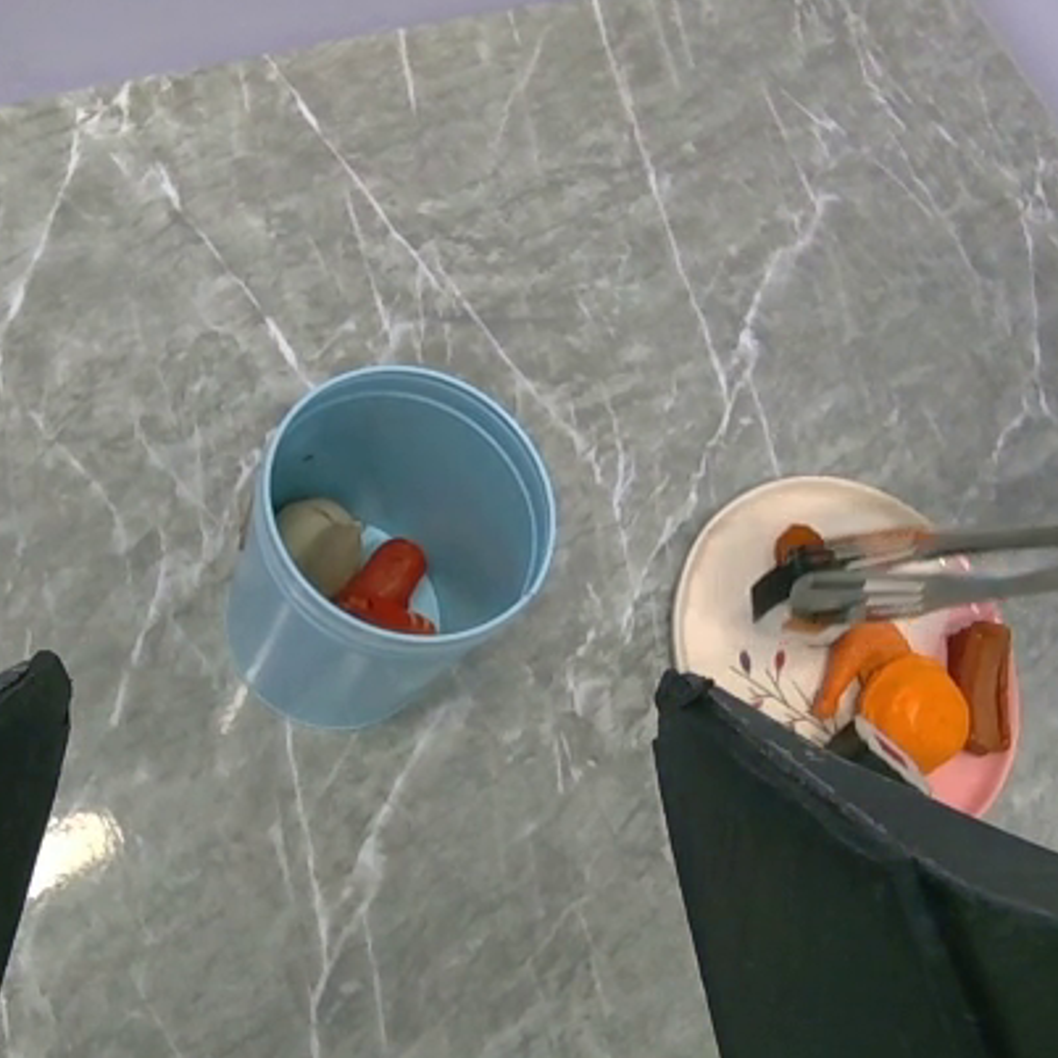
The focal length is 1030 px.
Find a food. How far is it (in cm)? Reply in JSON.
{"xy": [977, 651], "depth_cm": 55.8}
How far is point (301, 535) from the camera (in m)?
0.446
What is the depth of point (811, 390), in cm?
62.1
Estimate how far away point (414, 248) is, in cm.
58.6
